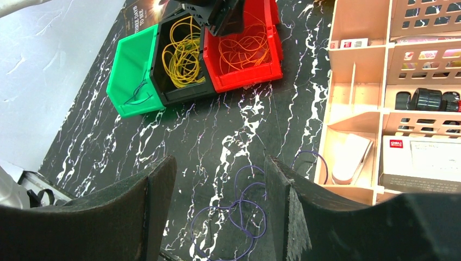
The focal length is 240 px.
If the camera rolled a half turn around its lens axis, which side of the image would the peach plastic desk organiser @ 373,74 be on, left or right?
left
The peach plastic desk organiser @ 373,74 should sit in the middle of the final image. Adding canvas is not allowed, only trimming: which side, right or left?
left
